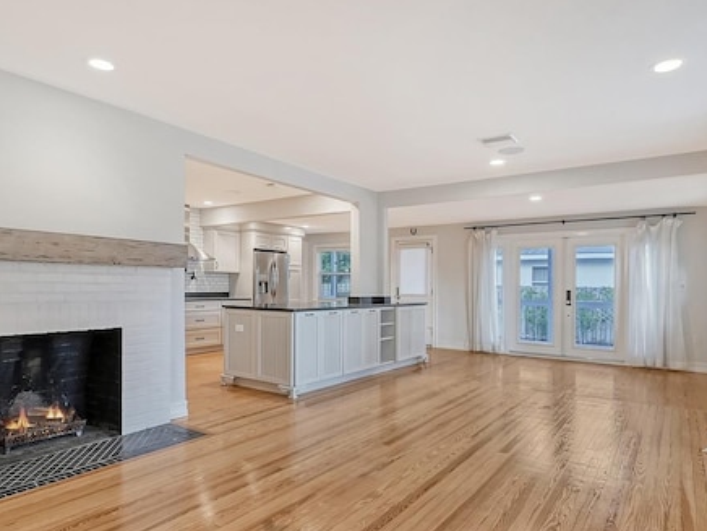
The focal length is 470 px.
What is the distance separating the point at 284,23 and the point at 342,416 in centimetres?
319

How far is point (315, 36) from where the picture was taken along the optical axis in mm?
2685

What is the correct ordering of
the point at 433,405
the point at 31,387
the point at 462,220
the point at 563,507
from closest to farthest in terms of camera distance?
the point at 563,507 < the point at 31,387 < the point at 433,405 < the point at 462,220

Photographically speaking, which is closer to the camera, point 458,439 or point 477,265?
point 458,439

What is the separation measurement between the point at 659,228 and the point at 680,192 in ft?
4.52

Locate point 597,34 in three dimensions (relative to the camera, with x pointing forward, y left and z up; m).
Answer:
(2.80, -1.32, 1.25)

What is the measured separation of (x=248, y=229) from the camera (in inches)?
362

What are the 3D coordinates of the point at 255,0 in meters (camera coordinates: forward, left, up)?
(2.32, 0.48, 1.28)

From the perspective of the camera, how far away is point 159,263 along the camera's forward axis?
12.4ft

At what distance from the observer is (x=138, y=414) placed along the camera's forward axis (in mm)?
3612

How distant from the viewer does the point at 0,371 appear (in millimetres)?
3064

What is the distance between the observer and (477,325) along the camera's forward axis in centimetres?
881

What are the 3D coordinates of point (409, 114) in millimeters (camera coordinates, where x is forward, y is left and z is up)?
(3958, -437, 1214)

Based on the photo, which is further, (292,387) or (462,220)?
(462,220)

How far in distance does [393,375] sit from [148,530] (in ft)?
14.9

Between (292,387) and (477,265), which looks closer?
(292,387)

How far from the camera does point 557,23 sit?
2659mm

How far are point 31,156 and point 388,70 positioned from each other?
2.47m

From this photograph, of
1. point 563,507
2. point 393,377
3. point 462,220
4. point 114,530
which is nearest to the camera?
point 114,530

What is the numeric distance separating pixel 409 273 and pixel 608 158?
4.98 metres

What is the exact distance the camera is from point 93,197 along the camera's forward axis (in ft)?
11.2

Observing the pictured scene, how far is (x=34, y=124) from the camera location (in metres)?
3.10

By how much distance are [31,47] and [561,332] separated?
8.12 metres
